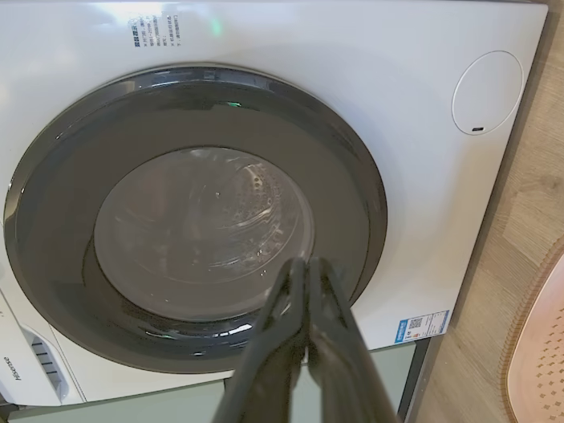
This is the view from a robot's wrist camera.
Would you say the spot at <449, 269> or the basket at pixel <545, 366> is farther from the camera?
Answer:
The spot at <449, 269>.
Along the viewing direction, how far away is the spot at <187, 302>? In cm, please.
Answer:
63.1 centimeters.
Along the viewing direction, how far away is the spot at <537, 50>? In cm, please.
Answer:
54.7 centimeters.
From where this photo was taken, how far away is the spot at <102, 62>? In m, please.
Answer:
0.427 meters.
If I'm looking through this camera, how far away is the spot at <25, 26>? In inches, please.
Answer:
15.9 inches.
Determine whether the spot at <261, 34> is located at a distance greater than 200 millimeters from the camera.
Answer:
Yes.
